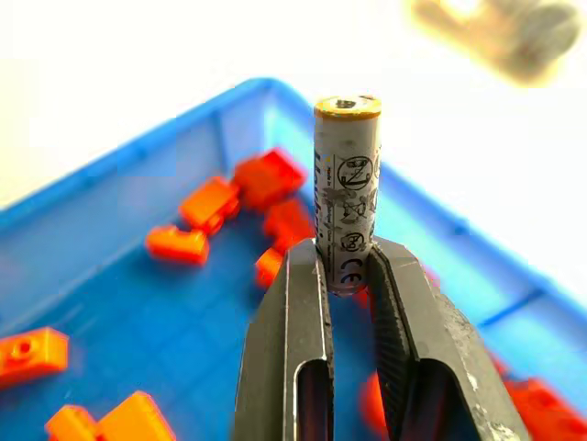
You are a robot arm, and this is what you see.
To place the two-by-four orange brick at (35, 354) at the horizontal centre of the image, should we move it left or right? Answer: right
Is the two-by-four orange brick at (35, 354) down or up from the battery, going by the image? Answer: down
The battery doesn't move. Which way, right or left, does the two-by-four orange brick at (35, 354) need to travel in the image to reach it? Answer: right
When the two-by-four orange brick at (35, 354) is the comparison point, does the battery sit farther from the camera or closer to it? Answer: closer
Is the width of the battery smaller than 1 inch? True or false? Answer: true
